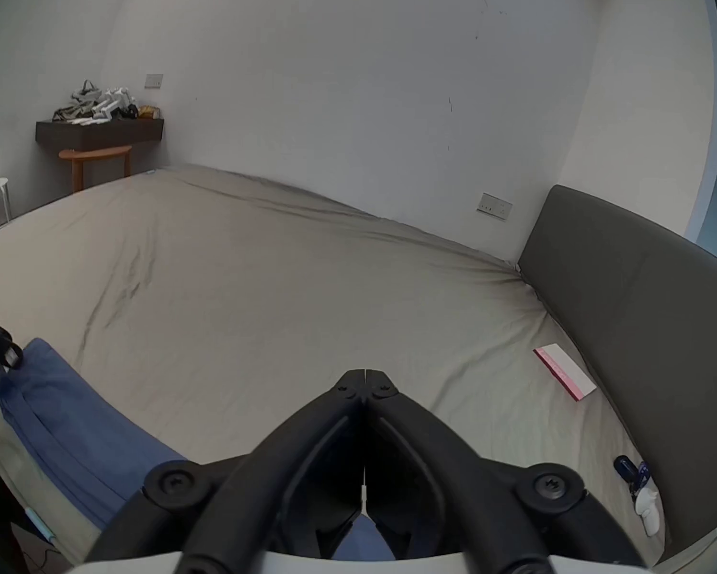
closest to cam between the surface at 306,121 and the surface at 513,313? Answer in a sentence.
For the surface at 306,121 versus the surface at 513,313, closer to the camera is the surface at 513,313.
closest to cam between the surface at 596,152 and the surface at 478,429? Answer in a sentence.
For the surface at 596,152 versus the surface at 478,429, closer to the camera is the surface at 478,429.
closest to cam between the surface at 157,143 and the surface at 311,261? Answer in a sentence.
For the surface at 157,143 versus the surface at 311,261, closer to the camera is the surface at 311,261.
